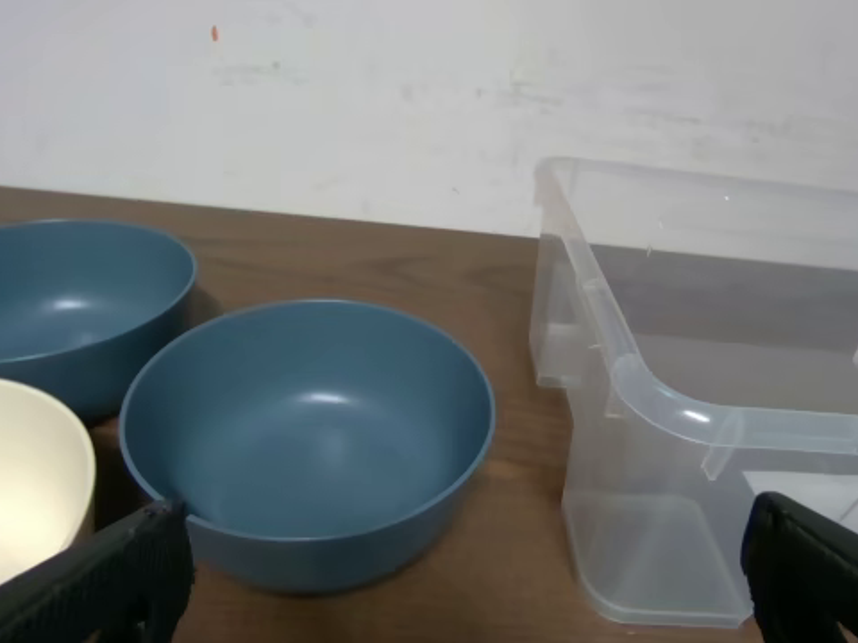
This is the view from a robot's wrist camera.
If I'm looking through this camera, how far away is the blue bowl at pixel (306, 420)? 342 mm
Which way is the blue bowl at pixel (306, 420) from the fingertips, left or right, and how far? left: 89 mm
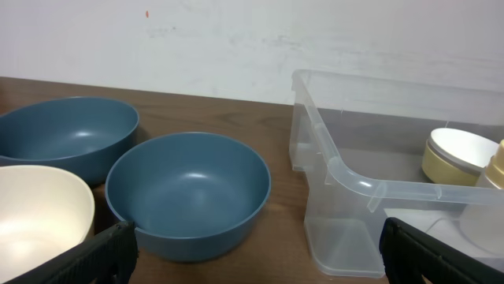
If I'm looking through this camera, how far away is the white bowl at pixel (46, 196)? 256 mm
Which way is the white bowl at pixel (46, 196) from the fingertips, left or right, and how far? left: 210 mm
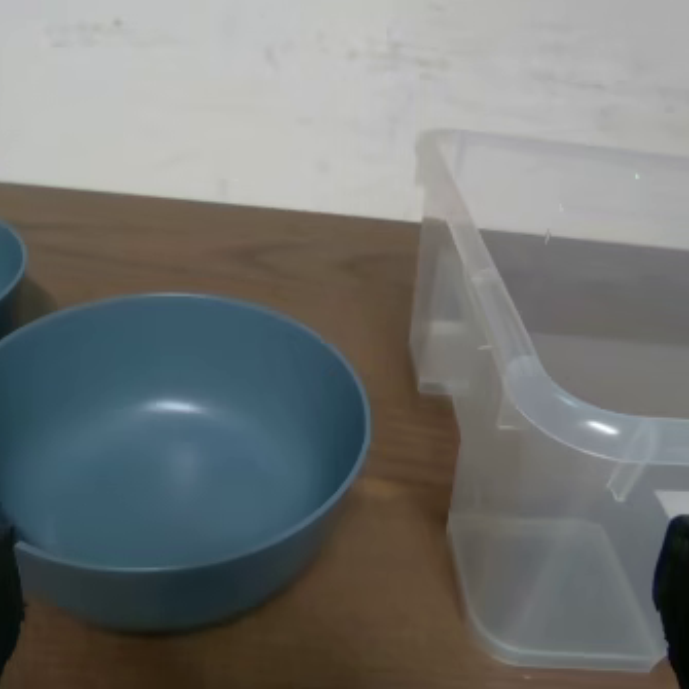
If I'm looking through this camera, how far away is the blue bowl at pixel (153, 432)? 342 mm
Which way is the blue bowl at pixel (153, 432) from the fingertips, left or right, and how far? left: 89 mm
